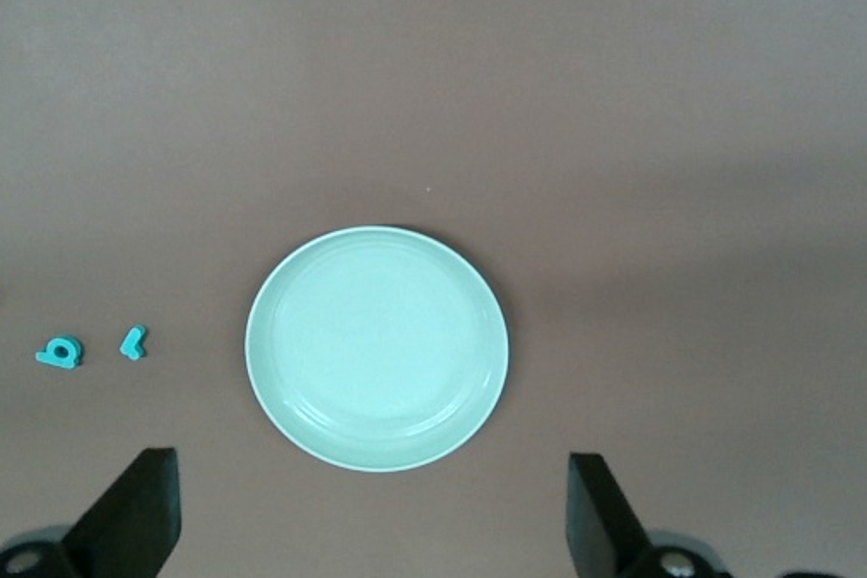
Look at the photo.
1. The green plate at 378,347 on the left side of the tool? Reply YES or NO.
YES.
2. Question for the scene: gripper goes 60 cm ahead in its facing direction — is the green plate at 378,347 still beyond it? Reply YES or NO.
NO.
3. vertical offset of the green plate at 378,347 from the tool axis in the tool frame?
7.7 cm down.
